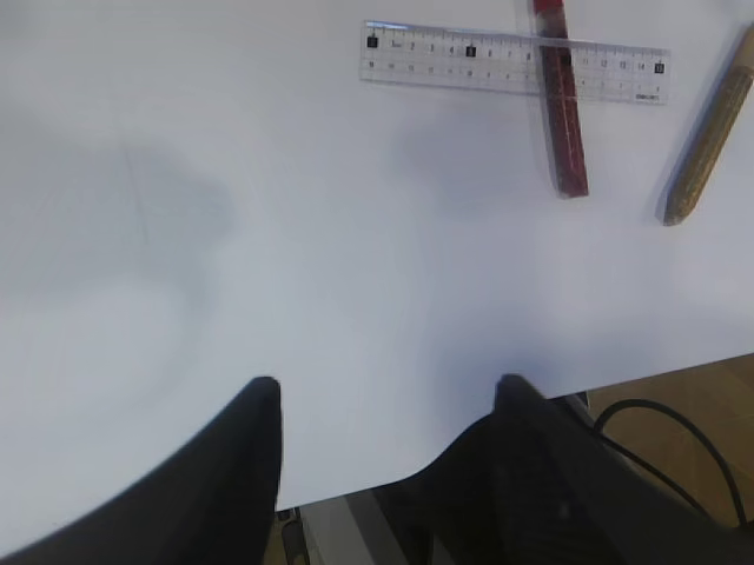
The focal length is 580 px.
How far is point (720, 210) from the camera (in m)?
0.346
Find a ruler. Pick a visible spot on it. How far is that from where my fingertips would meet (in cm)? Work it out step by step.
Where the fingertips would meet: pixel (388, 415), depth: about 12.0 cm
Ruler: pixel (402, 53), depth: about 29.8 cm
Ahead = object depth - fingertip depth = 29.8 - 12.0 = 17.8 cm
Right of the fingertips: about 1.0 cm
Down from the fingertips: about -13.9 cm
Straight-line distance = sqrt(ahead^2 + right^2 + down^2) = sqrt(17.8^2 + 1.0^2 + (-13.9)^2) = 22.6 cm
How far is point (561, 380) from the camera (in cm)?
32.8
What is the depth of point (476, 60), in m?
0.305
